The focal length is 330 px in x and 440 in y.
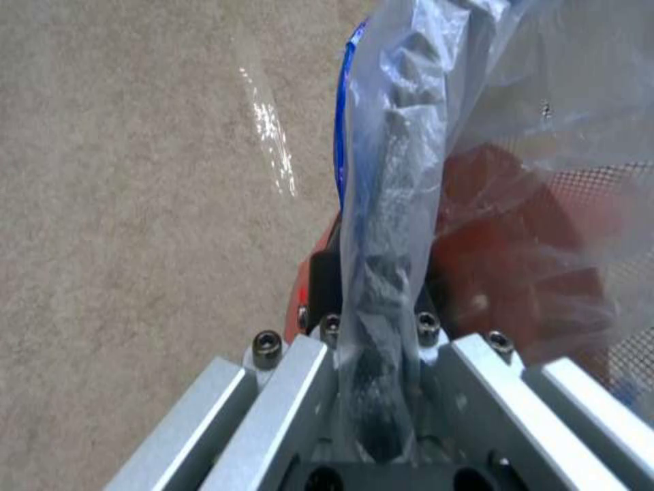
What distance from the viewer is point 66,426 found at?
0.357m

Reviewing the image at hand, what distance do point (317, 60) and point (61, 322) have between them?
48.1cm

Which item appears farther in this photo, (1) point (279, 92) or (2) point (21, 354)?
(1) point (279, 92)

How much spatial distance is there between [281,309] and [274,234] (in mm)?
83

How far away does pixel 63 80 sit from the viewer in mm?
484

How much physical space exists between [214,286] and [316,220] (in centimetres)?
15.9

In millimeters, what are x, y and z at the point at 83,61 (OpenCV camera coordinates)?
(-372, -210, 502)

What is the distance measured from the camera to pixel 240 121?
1.721ft

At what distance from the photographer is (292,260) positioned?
46.8cm

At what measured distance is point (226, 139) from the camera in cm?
50.9

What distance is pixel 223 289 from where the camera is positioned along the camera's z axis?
437 millimetres

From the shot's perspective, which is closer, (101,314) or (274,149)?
(101,314)

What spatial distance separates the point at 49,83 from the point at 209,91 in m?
0.222

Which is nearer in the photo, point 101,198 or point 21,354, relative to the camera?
point 21,354

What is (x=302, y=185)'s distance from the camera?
511 mm

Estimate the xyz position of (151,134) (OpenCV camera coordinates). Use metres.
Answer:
(-0.258, -0.122, 0.486)

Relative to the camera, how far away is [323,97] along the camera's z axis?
0.573 m
